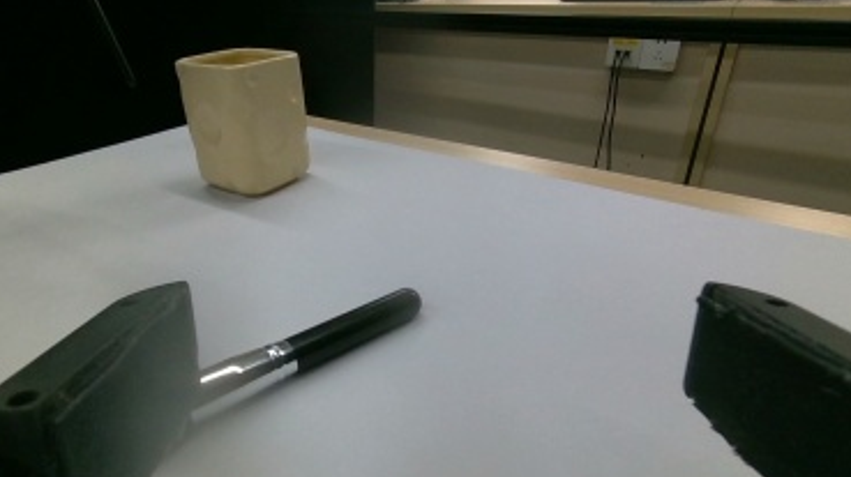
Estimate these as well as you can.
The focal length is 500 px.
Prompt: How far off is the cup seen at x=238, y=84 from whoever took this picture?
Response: Approximately 38.0 cm.

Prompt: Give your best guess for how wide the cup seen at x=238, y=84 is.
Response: Approximately 9.5 cm.

